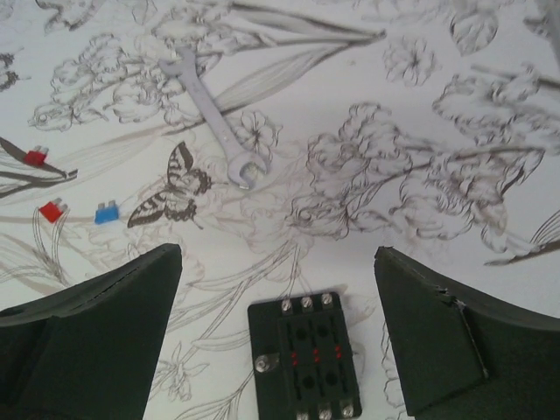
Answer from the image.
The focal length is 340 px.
The depth of point <424, 170> is 29.7 cm.
In camera coordinates, point <101, 69> has a depth of 36.4 cm.
Measured point to point, point <424, 170> and point <255, 265> are 16.6 cm apart.
